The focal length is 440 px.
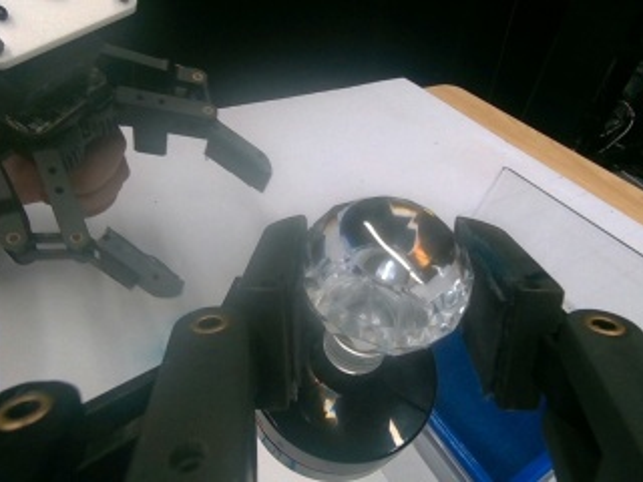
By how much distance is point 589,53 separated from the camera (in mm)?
1242

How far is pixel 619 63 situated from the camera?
1.511 metres

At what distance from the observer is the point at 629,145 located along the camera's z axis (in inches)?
66.55

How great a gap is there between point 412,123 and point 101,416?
1.638 ft

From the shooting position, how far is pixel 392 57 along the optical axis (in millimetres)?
1240

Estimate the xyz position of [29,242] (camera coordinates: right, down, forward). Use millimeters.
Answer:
(-121, 0, 186)

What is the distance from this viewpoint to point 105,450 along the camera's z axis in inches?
2.39

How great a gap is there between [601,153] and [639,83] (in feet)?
0.914

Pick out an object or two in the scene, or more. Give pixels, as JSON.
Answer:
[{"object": "clear faceted knob", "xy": [386, 258]}]

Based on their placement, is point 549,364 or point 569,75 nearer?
point 549,364

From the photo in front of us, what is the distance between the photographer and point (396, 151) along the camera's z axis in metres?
0.463

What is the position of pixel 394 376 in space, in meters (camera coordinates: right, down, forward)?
(0.017, 0.032, 0.102)

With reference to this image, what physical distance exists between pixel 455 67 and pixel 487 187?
3.986ft

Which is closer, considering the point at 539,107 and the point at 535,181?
the point at 535,181

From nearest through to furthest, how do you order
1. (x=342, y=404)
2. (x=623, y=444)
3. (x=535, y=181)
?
(x=623, y=444)
(x=342, y=404)
(x=535, y=181)

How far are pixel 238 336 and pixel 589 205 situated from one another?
1.425 ft

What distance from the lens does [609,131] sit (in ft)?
5.329

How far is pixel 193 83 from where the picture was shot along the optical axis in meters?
0.236
